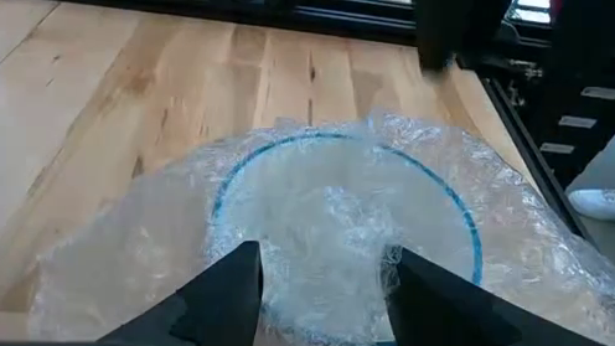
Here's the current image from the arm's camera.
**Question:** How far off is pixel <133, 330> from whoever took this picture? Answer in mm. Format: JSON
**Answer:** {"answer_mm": 59}

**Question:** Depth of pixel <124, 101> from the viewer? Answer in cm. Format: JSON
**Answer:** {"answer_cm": 30.7}

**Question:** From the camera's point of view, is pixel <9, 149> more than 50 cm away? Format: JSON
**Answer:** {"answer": false}

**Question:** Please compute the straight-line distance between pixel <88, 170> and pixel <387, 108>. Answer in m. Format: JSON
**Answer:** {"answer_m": 0.245}

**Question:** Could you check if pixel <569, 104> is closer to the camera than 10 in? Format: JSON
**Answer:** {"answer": false}

